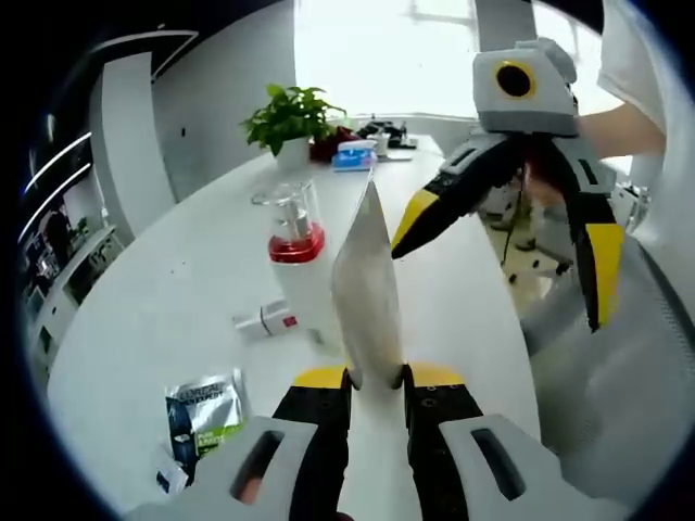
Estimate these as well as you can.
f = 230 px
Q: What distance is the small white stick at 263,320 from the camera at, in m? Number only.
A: 0.227
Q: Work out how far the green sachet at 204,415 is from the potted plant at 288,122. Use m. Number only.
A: 0.808
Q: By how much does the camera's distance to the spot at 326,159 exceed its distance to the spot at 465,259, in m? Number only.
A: 0.531
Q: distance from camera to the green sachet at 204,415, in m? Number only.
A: 0.154
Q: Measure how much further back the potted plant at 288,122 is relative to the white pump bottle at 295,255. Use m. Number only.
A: 0.482
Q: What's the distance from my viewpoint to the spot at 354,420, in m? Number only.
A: 0.169
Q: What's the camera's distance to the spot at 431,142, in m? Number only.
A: 1.159
